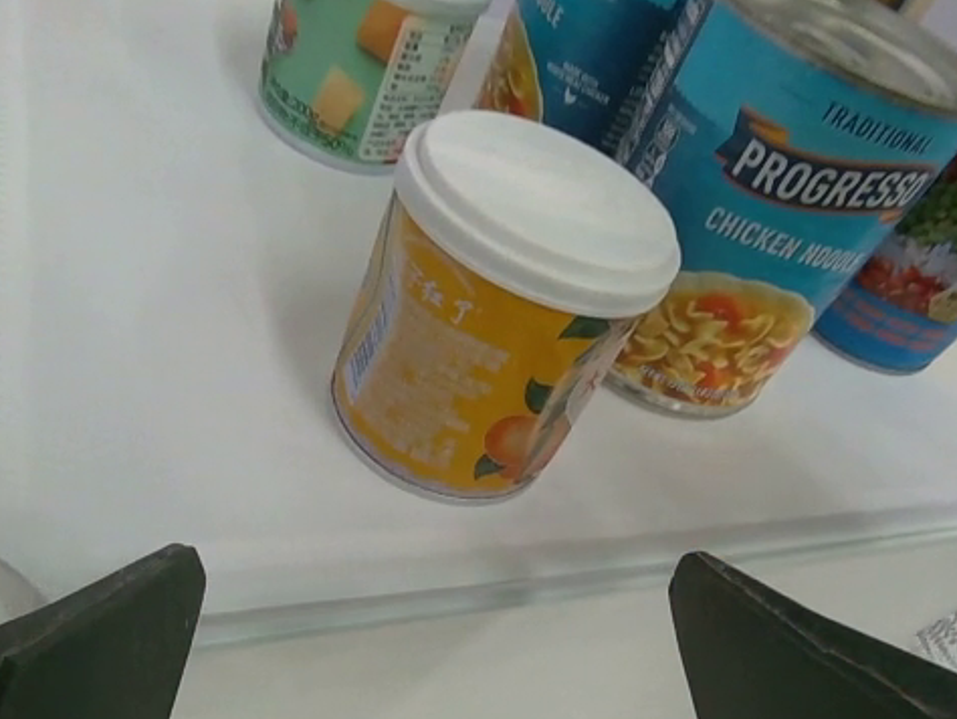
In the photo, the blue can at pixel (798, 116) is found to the right of the gripper.
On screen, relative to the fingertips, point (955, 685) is lower.
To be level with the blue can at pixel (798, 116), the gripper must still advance 0.10 m.
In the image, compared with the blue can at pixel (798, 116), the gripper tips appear lower.
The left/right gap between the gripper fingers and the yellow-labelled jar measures 0.02 m right.
